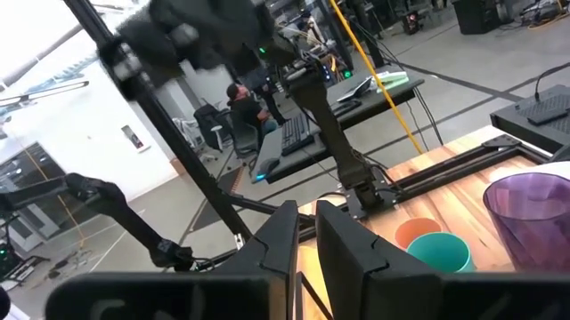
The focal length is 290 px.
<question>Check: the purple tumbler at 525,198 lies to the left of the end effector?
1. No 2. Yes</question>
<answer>1.</answer>
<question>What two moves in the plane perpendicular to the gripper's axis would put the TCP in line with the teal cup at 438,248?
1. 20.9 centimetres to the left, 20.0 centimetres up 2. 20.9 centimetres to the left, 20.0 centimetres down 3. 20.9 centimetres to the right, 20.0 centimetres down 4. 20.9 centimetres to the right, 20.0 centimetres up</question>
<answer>3.</answer>
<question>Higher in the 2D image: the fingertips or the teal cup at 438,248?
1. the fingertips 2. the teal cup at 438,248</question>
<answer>1.</answer>
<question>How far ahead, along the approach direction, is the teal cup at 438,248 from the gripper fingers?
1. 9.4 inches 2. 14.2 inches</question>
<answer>1.</answer>
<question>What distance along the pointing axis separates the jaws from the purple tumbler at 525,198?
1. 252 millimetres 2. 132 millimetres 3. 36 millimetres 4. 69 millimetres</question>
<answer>1.</answer>
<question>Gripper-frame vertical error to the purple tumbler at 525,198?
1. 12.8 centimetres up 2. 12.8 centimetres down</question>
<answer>2.</answer>
